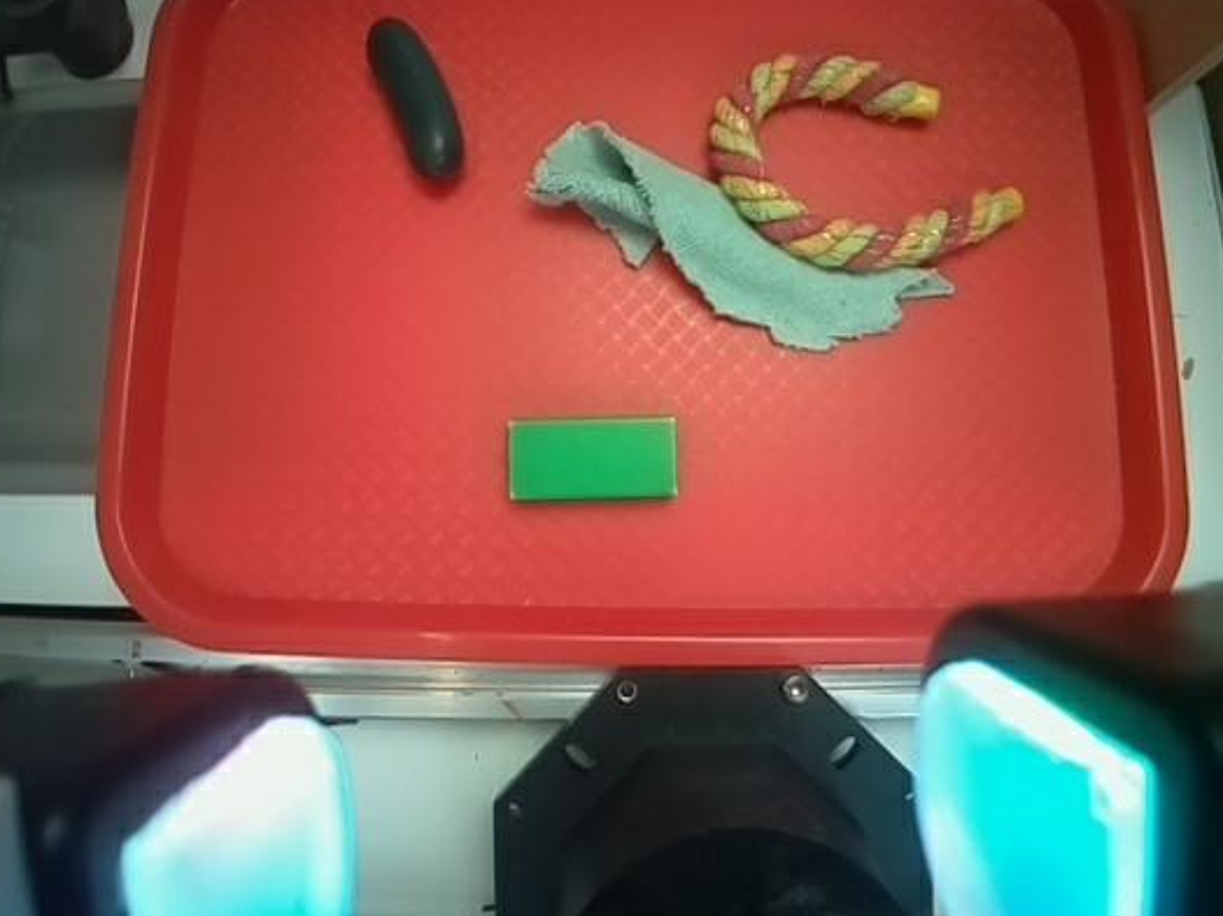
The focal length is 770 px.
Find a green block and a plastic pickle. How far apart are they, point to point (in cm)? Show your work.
Green block: at (592, 460), depth ≈ 27.3 cm
Plastic pickle: at (415, 96), depth ≈ 28.6 cm
Offset across the image ≈ 15.2 cm
Depth offset = 28.6 − 27.3 = 1.3 cm
Total distance = √(offset across the image² + depth offset²) = √(15.2² + 1.3²) = 15.3 cm
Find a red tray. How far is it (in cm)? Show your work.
Location: (632, 621)
Edges: (117, 287), (1165, 287)
Size in pixels = 1165 − 117 = 1048 px
Real size ≈ 39.7 cm
Depth = focal length × real size ÷ size in pixels = 770 × 39.7 ÷ 1048 = 29.2 cm
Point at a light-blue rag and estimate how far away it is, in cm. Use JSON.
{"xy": [725, 259], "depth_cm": 28.3}
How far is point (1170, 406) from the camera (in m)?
0.278
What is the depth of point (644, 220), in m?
0.282
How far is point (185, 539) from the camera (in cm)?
27.8
